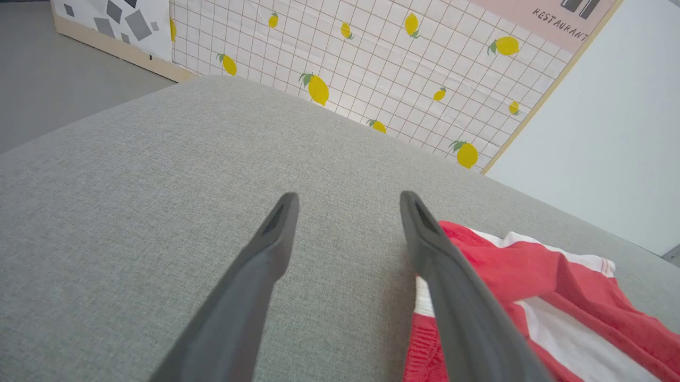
the lemon-patterned panel at pixel (372,69) vs the garment at pixel (557,297), which is further away
the lemon-patterned panel

the depth at pixel (228,51)?
35.5 inches

How long would a straight line from pixel (97,159) to the lemon-patterned panel at pixel (372,69) be?
30.8 inches

In this picture, how far from the camera is pixel (97,159)?
8.3 inches

Please give distance of the garment at pixel (557,297) from pixel (356,66).
31.5 inches

Could you work out the distance between pixel (421,173) and pixel (228,51)?
34.1 inches

Please identify which of pixel (421,173) and pixel (269,93) is nearest the camera.
pixel (421,173)

I'd like the distance from the camera to pixel (356,66).
33.3 inches

